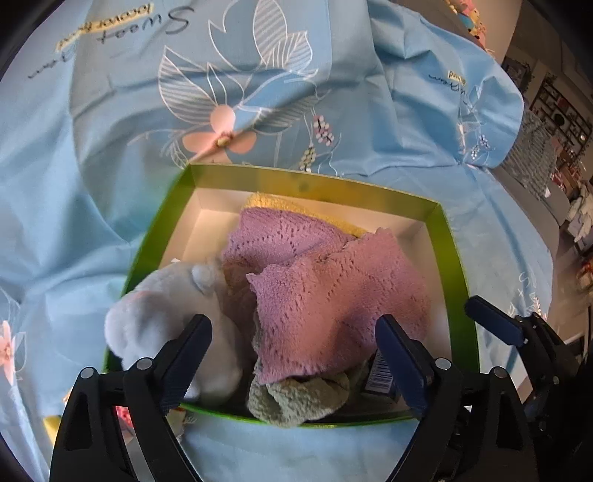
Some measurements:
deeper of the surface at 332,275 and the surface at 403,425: the surface at 403,425
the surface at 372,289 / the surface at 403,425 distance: 6.1 inches
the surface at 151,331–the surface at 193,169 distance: 6.7 inches
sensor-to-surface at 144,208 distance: 7.5 inches
